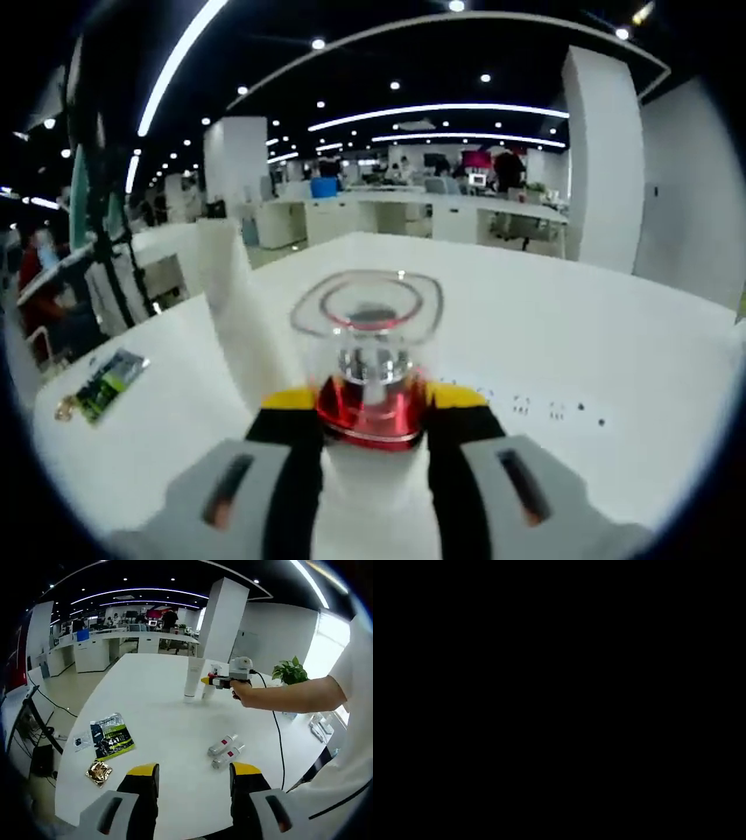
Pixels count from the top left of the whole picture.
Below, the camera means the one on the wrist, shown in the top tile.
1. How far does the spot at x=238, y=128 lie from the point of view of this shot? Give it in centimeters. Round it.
333 centimeters
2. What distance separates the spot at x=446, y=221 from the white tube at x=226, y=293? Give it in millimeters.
2023 millimeters
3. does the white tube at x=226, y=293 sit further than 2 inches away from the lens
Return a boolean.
True
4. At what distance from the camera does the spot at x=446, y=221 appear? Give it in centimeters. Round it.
194 centimeters
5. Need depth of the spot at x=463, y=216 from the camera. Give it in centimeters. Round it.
186 centimeters
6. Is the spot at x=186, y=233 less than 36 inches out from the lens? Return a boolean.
False
